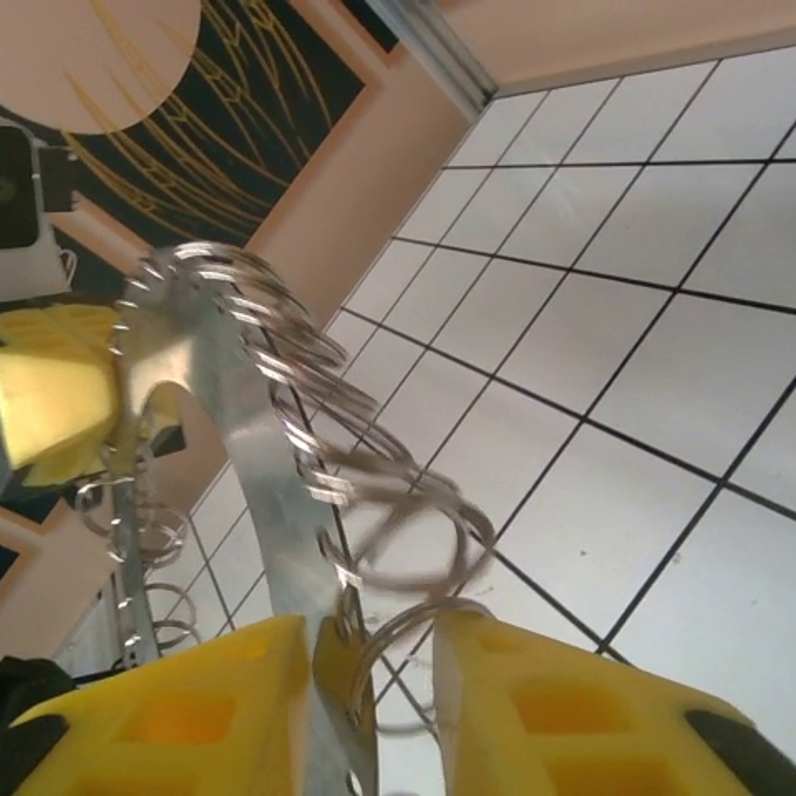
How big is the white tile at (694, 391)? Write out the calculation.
True size ≈ 9.4 cm
Endpoints: (655, 445), (755, 308)
Size in pixels = √((755 - 655)² + (445 - 308)²) = 170 px
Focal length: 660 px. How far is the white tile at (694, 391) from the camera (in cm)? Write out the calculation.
Distance = focal length · true size / size in pixels = 660 · 9.4 / 170 = 36.5 cm
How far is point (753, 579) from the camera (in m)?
0.290
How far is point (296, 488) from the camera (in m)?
0.110
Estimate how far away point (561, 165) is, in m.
0.579
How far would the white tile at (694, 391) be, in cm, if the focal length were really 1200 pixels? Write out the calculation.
Distance = focal length · true size / size in pixels = 1200 · 9.4 / 170 = 66.4 cm
